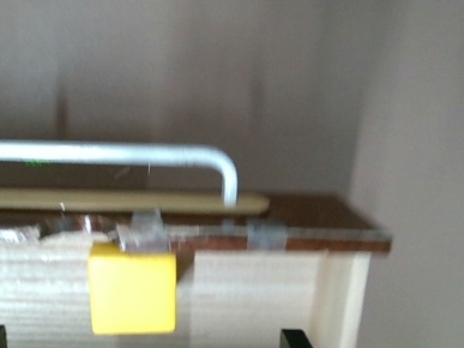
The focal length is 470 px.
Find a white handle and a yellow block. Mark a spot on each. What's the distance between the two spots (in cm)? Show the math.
White handle: at (64, 151), depth: about 25.9 cm
Yellow block: at (131, 283), depth: about 26.3 cm
Gap in the image plane: about 8.3 cm
Depth gap = 26.3 - 25.9 = 0.4 cm
Total distance = sqrt(gap in the image plane^2 + depth gap^2) = sqrt(8.3^2 + 0.4^2) = 8.3 cm
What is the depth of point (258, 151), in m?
0.42
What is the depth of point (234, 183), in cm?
26.0
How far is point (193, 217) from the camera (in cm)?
24.9
